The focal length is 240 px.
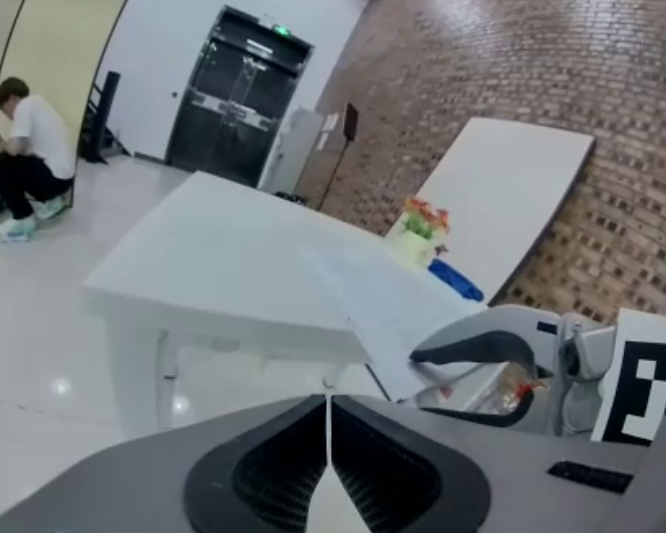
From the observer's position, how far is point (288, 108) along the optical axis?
4.483 metres

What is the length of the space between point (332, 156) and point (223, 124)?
2.545 m

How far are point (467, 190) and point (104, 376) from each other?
1977 mm

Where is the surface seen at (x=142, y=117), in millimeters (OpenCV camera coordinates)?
(-3471, -2769, 3415)

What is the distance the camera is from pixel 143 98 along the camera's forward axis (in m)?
3.258

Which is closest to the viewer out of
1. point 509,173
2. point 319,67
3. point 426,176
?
point 509,173

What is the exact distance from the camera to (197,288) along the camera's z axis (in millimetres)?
186

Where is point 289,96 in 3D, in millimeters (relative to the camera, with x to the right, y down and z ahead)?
(-852, -3460, 4395)

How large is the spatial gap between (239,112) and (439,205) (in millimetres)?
4523

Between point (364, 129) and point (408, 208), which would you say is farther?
point (364, 129)

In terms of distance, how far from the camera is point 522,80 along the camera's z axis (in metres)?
1.238

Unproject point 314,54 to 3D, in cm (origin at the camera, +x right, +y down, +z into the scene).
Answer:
(-34.9, -430.1, 408.6)

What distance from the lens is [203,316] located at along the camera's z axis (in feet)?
0.541

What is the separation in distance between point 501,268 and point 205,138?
16.998 feet

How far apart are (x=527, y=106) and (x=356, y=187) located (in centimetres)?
182.4

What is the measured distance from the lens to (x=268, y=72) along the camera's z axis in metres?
4.006

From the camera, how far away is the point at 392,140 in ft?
7.729

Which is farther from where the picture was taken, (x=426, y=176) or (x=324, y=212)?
(x=324, y=212)

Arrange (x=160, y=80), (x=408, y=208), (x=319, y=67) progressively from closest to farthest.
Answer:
(x=408, y=208), (x=160, y=80), (x=319, y=67)

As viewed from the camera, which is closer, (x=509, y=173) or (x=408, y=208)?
(x=408, y=208)

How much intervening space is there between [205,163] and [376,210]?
3.922 meters

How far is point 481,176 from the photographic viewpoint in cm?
132.3

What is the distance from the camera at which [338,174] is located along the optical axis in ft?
10.336
